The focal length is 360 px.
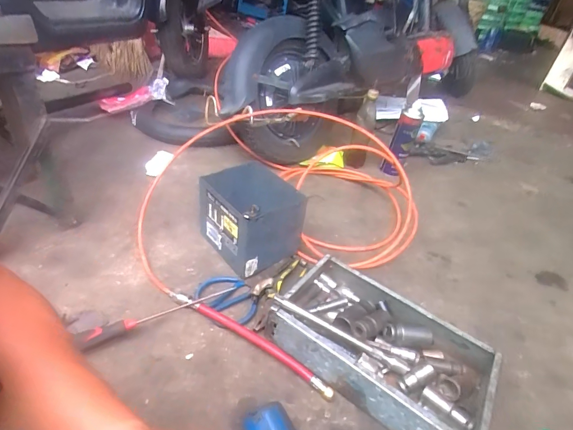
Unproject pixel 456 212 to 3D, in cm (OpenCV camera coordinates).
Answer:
(46.9, -0.8, 102.0)

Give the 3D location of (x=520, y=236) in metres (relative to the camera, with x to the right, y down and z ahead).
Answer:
(0.621, 0.058, 0.988)

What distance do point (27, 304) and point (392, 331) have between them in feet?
1.732

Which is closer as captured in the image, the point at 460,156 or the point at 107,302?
the point at 107,302

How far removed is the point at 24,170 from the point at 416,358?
764mm

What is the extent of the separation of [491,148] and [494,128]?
0.426ft

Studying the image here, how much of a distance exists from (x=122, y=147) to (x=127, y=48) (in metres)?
0.714

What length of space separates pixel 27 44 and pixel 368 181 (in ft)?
2.710

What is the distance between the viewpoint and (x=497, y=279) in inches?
34.02

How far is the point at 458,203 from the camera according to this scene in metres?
1.054

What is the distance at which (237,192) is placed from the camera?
0.817 m

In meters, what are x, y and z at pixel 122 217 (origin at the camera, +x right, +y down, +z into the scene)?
(-0.382, 0.006, 0.821)

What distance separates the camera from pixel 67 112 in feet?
3.992

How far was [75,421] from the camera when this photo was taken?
24.4 centimetres

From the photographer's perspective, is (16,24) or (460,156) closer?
(16,24)

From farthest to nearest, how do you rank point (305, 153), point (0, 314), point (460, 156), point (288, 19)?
point (460, 156), point (305, 153), point (288, 19), point (0, 314)

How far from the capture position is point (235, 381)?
0.562 metres

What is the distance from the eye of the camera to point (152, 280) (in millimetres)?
692

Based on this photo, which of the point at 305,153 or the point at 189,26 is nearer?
the point at 305,153

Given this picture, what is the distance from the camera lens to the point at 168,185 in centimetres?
94.8

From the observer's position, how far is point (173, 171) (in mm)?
994

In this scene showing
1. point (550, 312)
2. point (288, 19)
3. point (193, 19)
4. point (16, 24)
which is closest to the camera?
point (16, 24)

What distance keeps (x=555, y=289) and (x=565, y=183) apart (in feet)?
1.856
